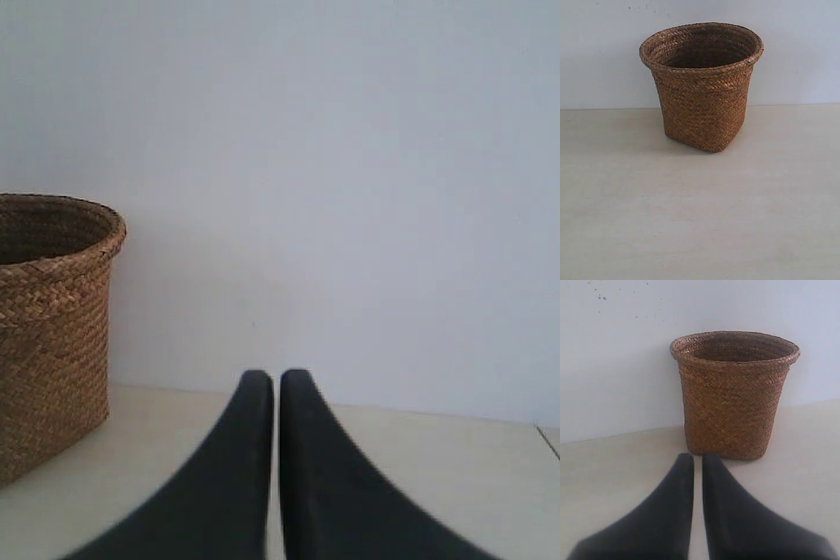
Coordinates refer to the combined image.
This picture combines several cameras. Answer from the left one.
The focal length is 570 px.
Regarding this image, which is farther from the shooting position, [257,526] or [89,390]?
[89,390]

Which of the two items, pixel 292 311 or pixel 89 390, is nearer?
pixel 89 390

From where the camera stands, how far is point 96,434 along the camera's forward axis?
0.663m

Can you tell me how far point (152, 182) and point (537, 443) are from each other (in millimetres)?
566

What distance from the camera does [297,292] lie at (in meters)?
0.698

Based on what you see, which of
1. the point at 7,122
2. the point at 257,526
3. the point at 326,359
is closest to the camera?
the point at 257,526

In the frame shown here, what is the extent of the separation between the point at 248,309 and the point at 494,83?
37.5 cm

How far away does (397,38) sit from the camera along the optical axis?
574 mm

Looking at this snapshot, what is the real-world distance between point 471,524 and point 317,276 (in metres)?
0.303

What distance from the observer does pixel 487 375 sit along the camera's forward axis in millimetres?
733

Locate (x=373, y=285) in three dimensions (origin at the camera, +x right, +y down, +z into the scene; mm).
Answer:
(111, 6, 689)

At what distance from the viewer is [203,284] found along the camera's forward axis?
70.0 centimetres

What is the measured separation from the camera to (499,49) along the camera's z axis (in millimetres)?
574

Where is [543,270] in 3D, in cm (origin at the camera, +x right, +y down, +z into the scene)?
(30.6, -1.0, 67.1)

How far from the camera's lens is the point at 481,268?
673 mm

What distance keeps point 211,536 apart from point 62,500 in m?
0.562

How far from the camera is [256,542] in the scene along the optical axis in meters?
0.065
